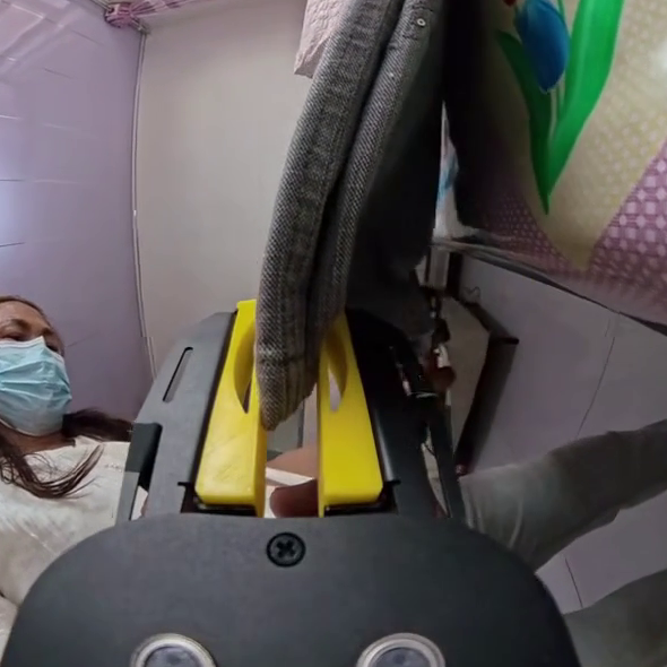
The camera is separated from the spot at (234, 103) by 177 cm.
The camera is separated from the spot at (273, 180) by 195 cm.
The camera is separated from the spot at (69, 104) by 119 cm.
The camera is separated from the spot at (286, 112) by 180 cm.
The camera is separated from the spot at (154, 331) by 258 cm.
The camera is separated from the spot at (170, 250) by 225 cm.
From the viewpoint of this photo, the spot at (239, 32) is 151 cm away.
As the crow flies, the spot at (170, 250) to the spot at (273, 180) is 102 cm.
